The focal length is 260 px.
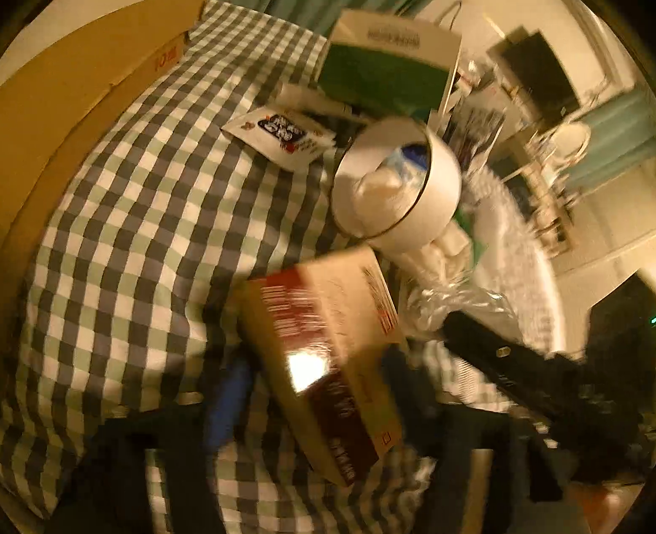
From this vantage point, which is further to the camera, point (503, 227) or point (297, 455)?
point (503, 227)

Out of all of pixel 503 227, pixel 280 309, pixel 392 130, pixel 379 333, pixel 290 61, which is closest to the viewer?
pixel 280 309

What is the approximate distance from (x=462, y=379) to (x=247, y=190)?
0.222 meters

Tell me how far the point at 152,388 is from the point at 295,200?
0.424 ft

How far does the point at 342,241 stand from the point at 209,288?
8.7cm

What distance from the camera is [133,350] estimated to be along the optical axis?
0.266 feet

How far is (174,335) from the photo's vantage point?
0.094 metres

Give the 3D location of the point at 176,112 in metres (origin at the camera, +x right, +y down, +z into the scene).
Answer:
(-0.096, -0.101, 0.122)

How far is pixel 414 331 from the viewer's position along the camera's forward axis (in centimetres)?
15.4

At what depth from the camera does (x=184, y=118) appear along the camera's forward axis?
0.408 feet

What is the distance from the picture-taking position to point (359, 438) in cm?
9.6

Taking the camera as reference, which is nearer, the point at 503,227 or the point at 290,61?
the point at 290,61

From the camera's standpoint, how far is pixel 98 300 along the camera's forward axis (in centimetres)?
7.8

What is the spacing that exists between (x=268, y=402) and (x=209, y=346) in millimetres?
39

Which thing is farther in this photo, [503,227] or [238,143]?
[503,227]

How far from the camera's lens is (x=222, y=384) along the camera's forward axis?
0.076 m

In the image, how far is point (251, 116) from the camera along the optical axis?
0.499 ft

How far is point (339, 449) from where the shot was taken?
0.090 m

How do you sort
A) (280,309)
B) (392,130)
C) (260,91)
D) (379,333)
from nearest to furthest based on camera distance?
(280,309) < (379,333) < (392,130) < (260,91)

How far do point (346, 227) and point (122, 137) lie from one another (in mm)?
150

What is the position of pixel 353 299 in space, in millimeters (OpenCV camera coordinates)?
(11, 15, 114)

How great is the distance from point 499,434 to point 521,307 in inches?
14.34

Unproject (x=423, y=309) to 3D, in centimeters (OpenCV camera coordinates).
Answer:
(6.0, 2.6, 15.0)
